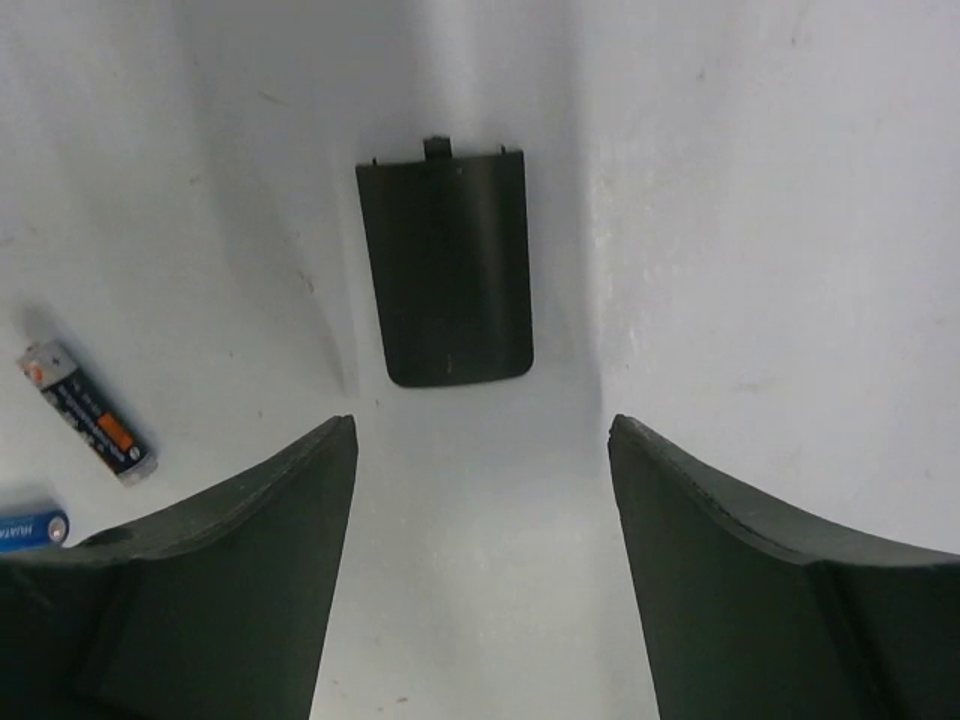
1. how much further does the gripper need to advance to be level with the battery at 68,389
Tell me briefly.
Approximately 0.5cm.
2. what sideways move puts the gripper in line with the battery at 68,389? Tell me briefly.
Roughly 10.3cm to the left for the battery at 68,389.
